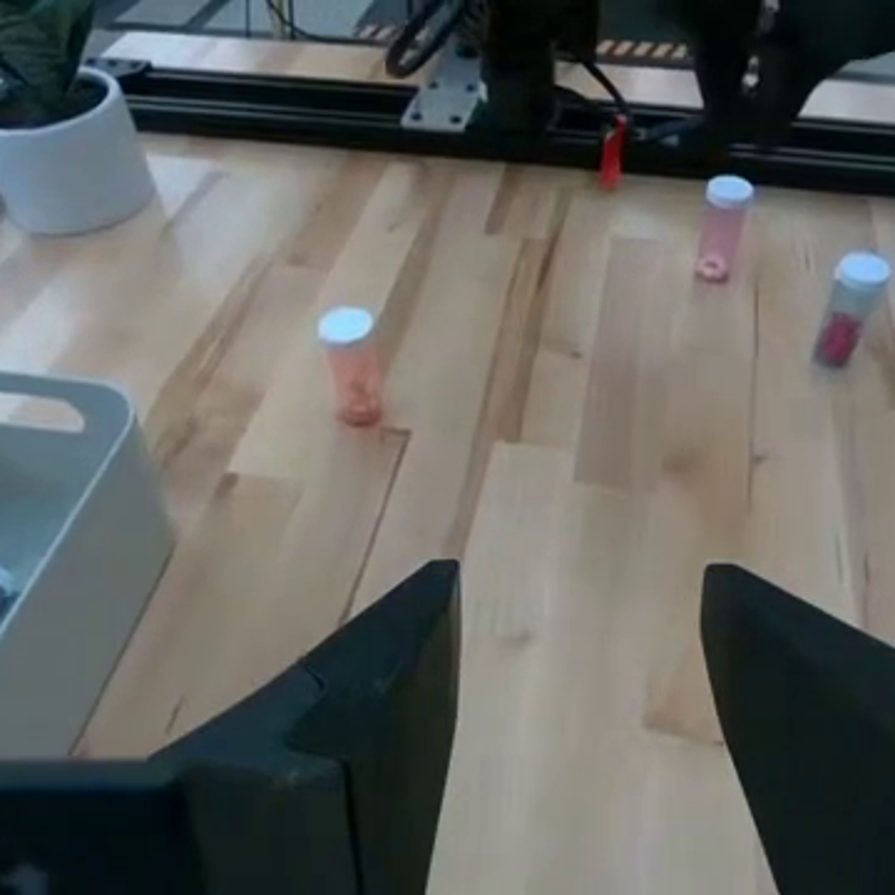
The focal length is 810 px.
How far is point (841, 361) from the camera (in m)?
0.456
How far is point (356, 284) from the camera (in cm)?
50.7
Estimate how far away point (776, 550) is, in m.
0.377
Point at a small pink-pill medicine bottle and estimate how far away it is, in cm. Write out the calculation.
Pixel: (729, 197)
Edge pixels: (717, 282), (731, 176)
Size in pixels = √((731 − 717)² + (282 − 176)²) = 107 px
True size ≈ 6.4 cm
Distance = focal length × true size ÷ size in pixels = 810 × 6.4 ÷ 107 = 48.4 cm
